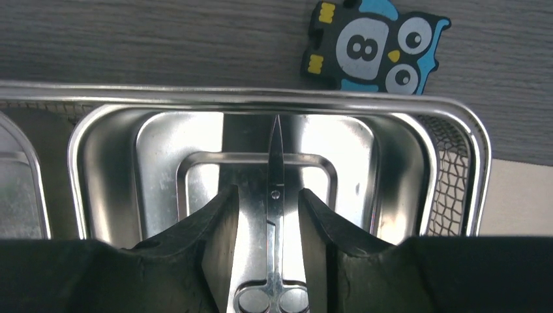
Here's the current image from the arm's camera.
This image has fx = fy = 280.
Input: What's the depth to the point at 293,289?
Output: Depth: 17.6cm.
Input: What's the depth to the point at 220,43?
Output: Depth: 15.8cm.
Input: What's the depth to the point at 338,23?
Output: Depth: 14.1cm.
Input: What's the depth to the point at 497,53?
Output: Depth: 16.4cm.
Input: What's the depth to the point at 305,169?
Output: Depth: 16.5cm.
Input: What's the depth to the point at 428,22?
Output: Depth: 14.2cm.
